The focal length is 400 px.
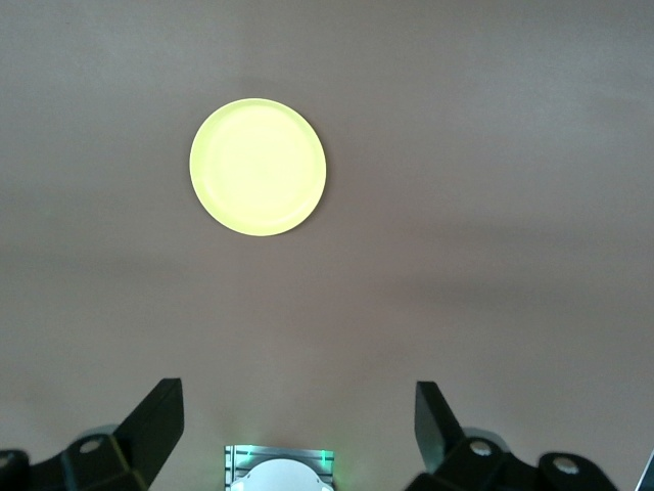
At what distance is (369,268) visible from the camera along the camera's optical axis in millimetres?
595

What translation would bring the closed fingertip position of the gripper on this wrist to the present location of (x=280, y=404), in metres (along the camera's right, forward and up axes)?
(-0.072, 0.504, -0.207)

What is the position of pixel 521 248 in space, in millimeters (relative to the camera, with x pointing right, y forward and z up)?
(286, 587, -1)

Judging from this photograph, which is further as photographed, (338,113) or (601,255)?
(601,255)

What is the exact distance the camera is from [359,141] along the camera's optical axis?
21.30 inches

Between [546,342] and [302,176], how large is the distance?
1.539ft

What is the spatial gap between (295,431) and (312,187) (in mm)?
425

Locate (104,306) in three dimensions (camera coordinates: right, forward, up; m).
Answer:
(-0.350, 0.612, -0.092)

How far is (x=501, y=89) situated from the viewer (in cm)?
52.2

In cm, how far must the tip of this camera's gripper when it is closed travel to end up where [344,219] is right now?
42.2

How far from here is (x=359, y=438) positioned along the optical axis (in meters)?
0.69

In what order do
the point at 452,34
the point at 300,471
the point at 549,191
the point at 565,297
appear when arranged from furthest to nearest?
1. the point at 300,471
2. the point at 565,297
3. the point at 549,191
4. the point at 452,34

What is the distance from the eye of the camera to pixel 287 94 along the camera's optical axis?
523mm

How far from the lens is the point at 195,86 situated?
0.52m

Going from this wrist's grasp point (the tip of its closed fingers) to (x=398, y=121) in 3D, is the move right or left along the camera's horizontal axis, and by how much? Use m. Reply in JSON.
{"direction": "right", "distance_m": 0.103}

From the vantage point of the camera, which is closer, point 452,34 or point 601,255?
point 452,34

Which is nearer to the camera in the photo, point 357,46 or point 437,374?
point 357,46

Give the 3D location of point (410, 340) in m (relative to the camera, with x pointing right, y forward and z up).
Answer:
(0.129, 0.632, -0.149)

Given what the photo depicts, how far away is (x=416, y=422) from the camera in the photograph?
0.480ft

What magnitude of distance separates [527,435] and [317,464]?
0.38 metres

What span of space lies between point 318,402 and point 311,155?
40.7 cm

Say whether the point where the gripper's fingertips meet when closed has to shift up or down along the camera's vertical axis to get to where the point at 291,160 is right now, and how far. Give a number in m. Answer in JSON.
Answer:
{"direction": "up", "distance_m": 0.179}

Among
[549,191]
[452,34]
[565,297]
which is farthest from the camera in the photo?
[565,297]

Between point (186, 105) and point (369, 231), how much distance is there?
0.998 ft

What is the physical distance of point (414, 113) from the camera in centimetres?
53.0

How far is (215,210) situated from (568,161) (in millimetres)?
502

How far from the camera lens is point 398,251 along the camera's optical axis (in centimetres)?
58.8
